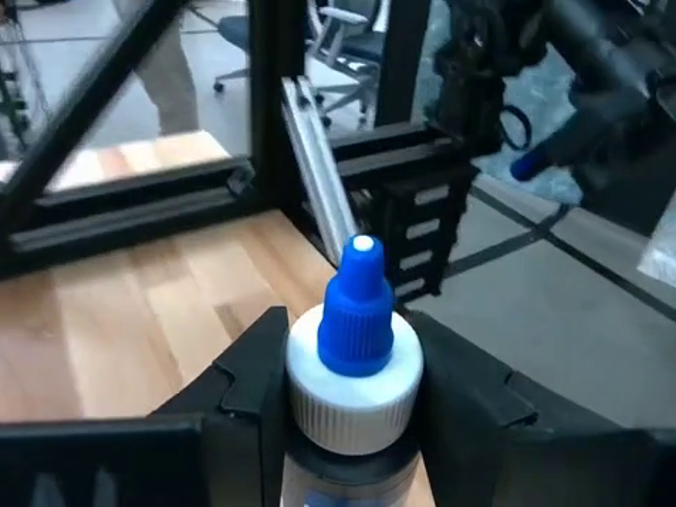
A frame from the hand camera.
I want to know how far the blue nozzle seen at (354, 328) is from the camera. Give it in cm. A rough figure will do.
Roughly 8 cm.
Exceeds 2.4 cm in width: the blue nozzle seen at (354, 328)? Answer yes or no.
No
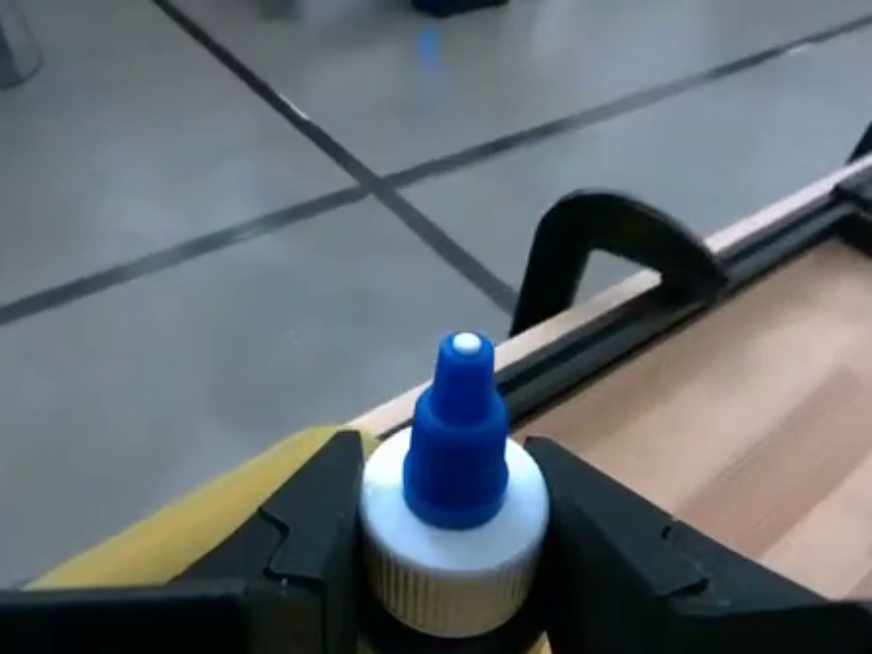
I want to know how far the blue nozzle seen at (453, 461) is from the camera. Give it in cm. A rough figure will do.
Roughly 8 cm.
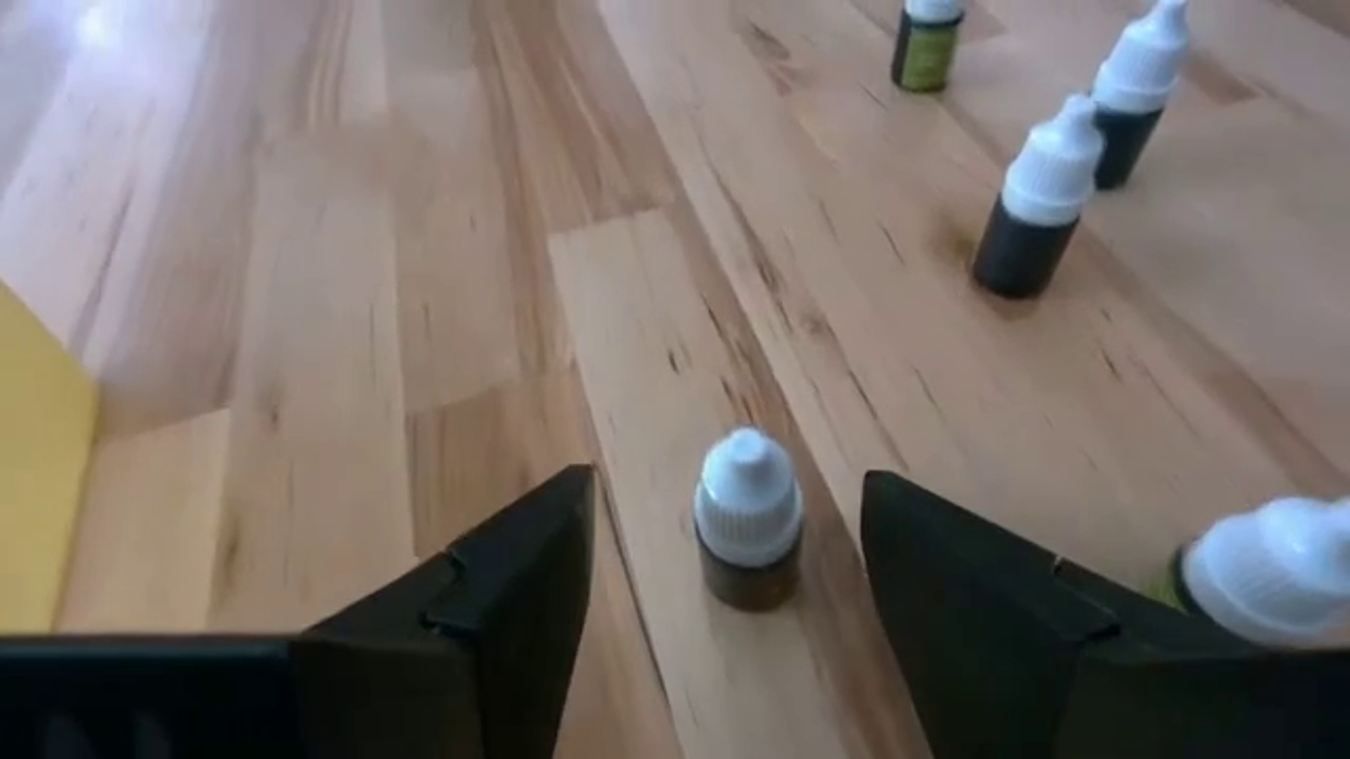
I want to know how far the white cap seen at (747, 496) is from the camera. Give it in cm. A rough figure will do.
Roughly 10 cm.
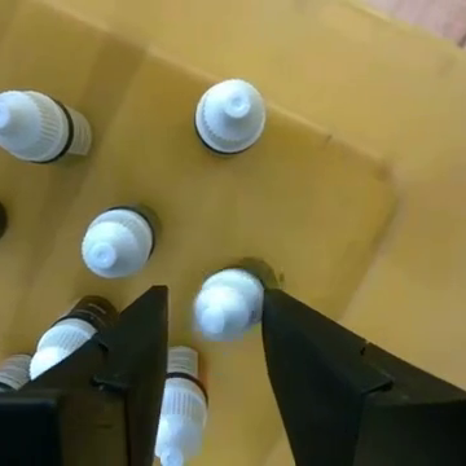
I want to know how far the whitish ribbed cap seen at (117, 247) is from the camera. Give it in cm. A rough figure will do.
Roughly 10 cm.
